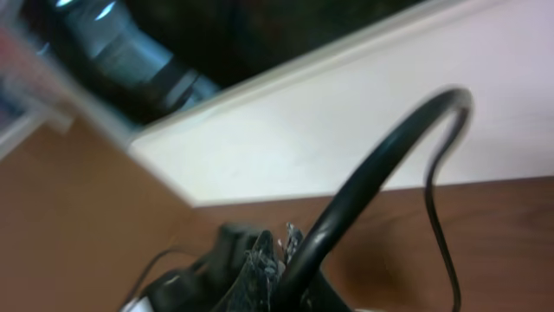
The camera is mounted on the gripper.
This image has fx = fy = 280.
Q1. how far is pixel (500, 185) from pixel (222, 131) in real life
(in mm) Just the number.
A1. 629

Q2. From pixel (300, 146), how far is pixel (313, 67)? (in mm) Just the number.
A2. 221

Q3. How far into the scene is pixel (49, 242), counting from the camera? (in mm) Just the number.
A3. 819

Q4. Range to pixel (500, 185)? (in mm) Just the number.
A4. 550

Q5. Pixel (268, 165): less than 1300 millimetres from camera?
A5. Yes.

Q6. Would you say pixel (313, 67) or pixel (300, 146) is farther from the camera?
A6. pixel (300, 146)

